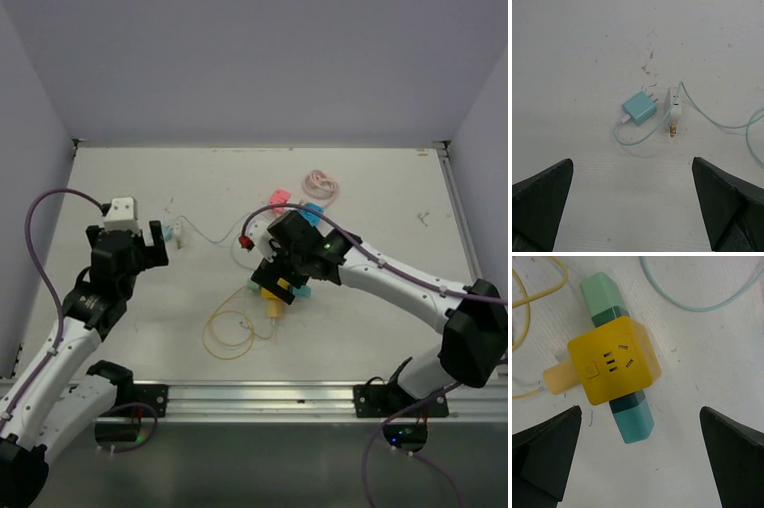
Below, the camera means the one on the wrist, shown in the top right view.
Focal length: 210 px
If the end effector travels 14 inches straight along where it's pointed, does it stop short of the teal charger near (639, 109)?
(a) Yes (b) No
b
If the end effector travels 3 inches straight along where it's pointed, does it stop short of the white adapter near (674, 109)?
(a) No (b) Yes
b
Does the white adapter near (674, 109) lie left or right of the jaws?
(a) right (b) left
a
